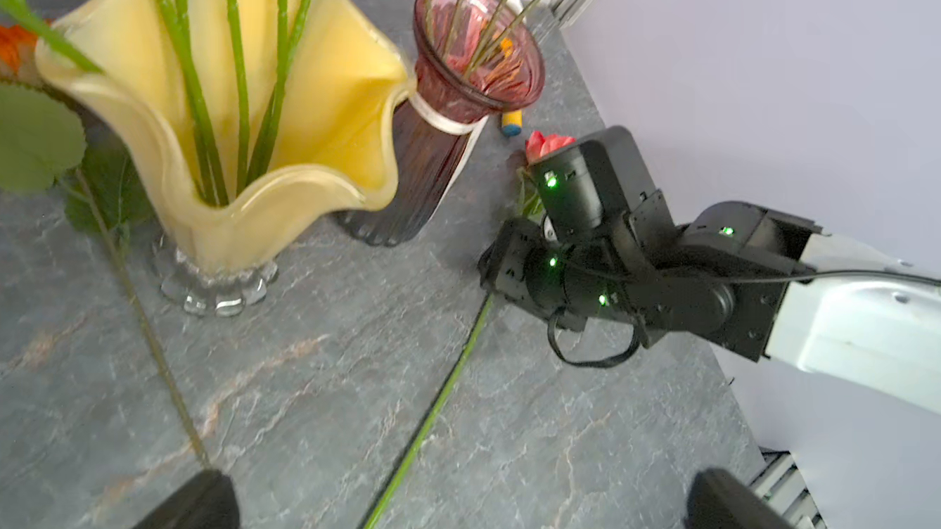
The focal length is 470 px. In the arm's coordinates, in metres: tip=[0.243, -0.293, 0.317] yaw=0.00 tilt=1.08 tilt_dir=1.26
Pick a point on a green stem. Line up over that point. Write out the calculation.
Green stem: at (426, 427)
Spot straight below the gripper: (233, 516)
Offset right in the picture: about 0.140 m
Offset up in the picture: about 0.062 m
Picture right, in the arm's axes = (cos(yaw), sin(yaw)) = (cos(0.00), sin(0.00)) = (1.000, 0.000)
Picture up, in the arm's axes = (-sin(yaw), cos(yaw)) = (0.000, 1.000)
Move = offset right * picture right + offset up * picture up = 0.140 * (1.000, 0.000) + 0.062 * (0.000, 1.000) = (0.140, 0.062) m
Target = tip + move = (0.243, -0.293) + (0.140, 0.062) = (0.383, -0.231) m
Length of the move = sqrt(0.140^2 + 0.062^2) = 0.153 m
Already lined up (within 0.02 m)? 0.153 >= 0.02, so no
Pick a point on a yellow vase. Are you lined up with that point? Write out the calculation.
Yellow vase: at (356, 84)
Spot straight below the gripper: (233, 516)
Offset right in the picture: about -0.007 m, ignoring height (the point only appears right of the landing spot because of the viewpoint)
Offset up in the picture: about 0.186 m
Picture right, in the arm's axes = (cos(yaw), sin(yaw)) = (cos(0.00), sin(0.00)) = (1.000, 0.000)
Picture up, in the arm's axes = (-sin(yaw), cos(yaw)) = (0.000, 1.000)
Move = offset right * picture right + offset up * picture up = -0.007 * (1.000, 0.000) + 0.186 * (0.000, 1.000) = (-0.007, 0.186) m
Target = tip + move = (0.243, -0.293) + (-0.007, 0.186) = (0.236, -0.107) m
Length of the move = sqrt((-0.007)^2 + 0.186^2) = 0.186 m
Lined up (within 0.02 m)? 0.186 >= 0.02, so no
